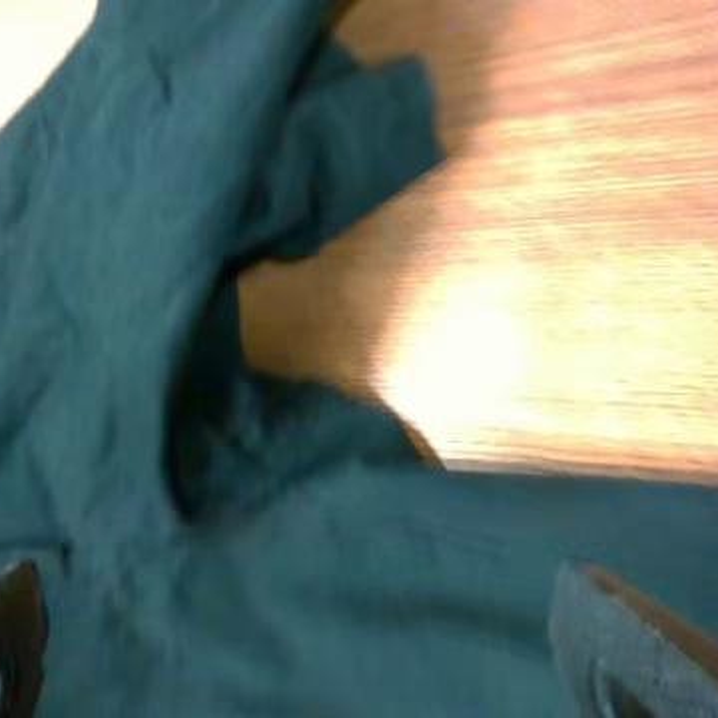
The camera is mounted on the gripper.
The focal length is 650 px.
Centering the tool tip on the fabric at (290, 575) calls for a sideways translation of 0.4 inches to the left.
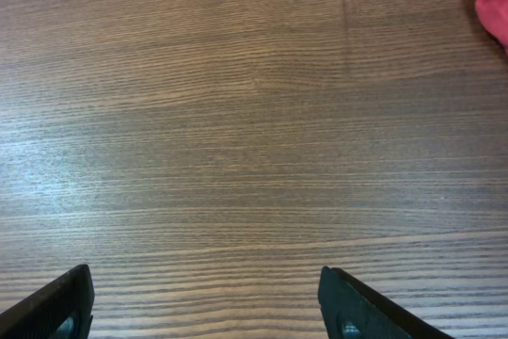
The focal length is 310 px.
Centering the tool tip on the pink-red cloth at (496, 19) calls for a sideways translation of 8.1 inches to the right.
